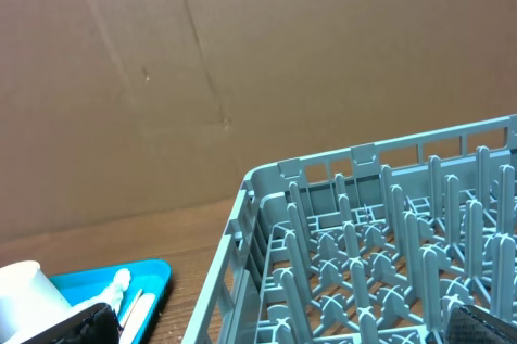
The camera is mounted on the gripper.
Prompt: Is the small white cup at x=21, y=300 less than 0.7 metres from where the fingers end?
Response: Yes.

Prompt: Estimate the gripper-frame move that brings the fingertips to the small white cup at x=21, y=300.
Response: 0.266 metres to the left, then 0.173 metres down, then 0.202 metres forward.

